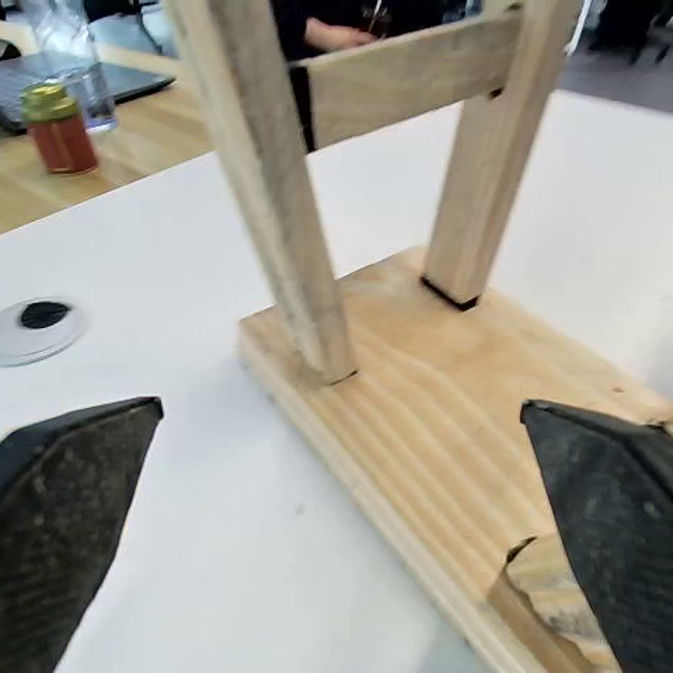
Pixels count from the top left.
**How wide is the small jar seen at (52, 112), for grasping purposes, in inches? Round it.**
2 inches, roughly.

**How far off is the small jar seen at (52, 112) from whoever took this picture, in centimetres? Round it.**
39 centimetres.

